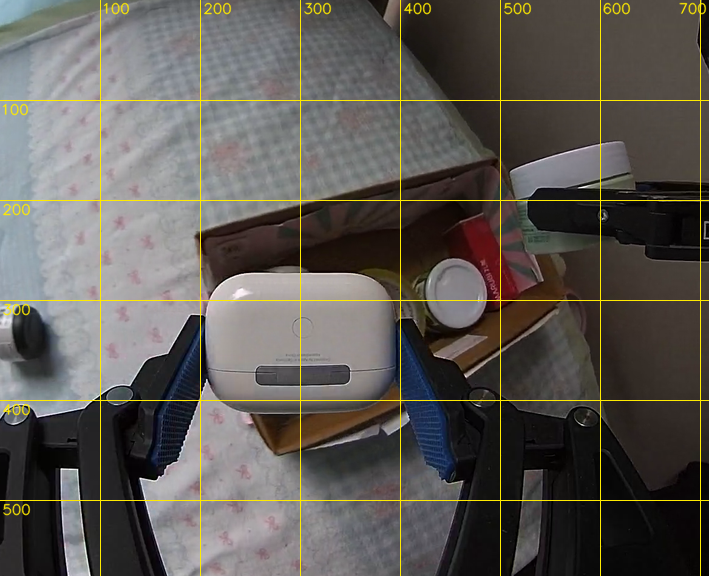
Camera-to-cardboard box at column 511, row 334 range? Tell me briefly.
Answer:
It's 12.5 inches away.
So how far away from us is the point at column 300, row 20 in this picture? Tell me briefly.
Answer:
18.2 inches or so.
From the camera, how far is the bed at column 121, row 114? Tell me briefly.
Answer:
That's 13.6 inches.
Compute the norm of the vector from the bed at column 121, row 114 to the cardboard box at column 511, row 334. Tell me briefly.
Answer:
Straight line: 19.1 inches.
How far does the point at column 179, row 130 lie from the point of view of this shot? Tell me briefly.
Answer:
14.4 inches.
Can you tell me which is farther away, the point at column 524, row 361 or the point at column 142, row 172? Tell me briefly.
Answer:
Probably the point at column 524, row 361.
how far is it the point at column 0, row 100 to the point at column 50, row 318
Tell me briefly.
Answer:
About 13.1 inches, straight-line.
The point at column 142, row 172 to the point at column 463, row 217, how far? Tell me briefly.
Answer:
~14.9 inches
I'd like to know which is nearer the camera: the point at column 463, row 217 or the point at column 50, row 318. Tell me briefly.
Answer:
the point at column 50, row 318
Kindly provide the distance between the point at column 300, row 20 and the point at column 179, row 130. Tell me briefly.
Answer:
Around 11.0 inches.
